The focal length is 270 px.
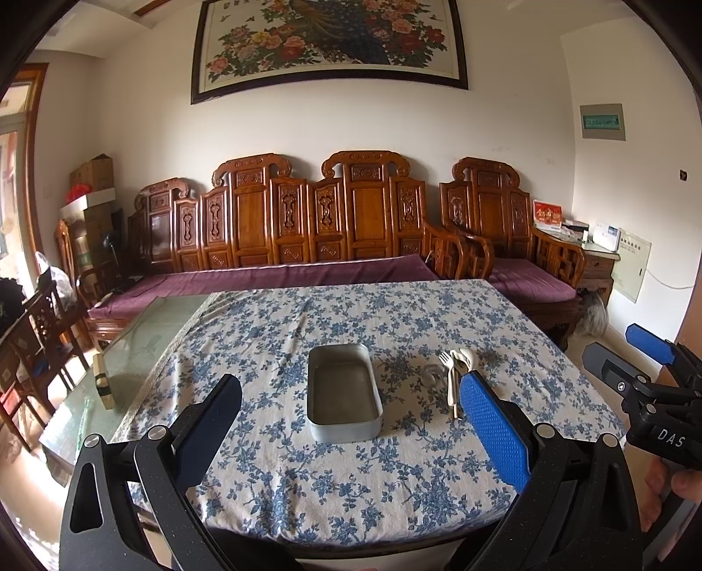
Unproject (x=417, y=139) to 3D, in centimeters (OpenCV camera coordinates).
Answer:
(40.9, -96.9, 140.1)

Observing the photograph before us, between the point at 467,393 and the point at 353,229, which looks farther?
the point at 353,229

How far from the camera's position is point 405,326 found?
27.80 inches

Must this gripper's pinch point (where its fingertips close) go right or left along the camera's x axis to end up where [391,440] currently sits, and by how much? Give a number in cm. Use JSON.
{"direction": "right", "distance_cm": 6.8}

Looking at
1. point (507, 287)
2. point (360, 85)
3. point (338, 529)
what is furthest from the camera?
point (360, 85)

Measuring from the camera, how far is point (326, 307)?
814 mm

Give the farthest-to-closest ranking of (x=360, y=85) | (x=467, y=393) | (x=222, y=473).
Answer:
(x=360, y=85)
(x=222, y=473)
(x=467, y=393)

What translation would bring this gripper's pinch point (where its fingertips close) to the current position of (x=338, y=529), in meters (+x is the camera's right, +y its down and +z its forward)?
(-0.015, 0.269, 0.128)

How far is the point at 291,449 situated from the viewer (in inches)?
15.11

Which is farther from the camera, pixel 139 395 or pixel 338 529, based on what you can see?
pixel 139 395

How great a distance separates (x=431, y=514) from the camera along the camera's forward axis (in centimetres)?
26.9

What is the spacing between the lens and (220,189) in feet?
4.712

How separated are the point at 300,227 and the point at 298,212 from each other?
0.303ft

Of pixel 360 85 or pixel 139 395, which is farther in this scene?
pixel 360 85

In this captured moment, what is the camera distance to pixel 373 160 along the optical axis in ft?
4.653

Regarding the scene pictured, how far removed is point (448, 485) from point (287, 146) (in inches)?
66.64

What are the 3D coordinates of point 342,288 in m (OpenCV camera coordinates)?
(-0.028, -0.037, 0.936)

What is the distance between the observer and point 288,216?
1.495 meters

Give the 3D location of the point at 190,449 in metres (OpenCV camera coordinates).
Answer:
(-0.053, 0.050, 0.067)

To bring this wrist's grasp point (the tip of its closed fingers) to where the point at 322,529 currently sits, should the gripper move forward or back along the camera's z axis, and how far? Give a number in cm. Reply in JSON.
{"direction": "forward", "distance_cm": 12.9}

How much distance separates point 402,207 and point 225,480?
4.988 feet

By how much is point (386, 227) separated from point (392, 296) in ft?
2.521

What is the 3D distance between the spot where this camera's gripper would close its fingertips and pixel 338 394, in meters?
0.395

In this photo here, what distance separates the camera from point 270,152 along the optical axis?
4.622 ft

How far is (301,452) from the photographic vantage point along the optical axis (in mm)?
379

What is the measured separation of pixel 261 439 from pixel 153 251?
5.740ft

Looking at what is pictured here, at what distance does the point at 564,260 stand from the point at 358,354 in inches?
56.22
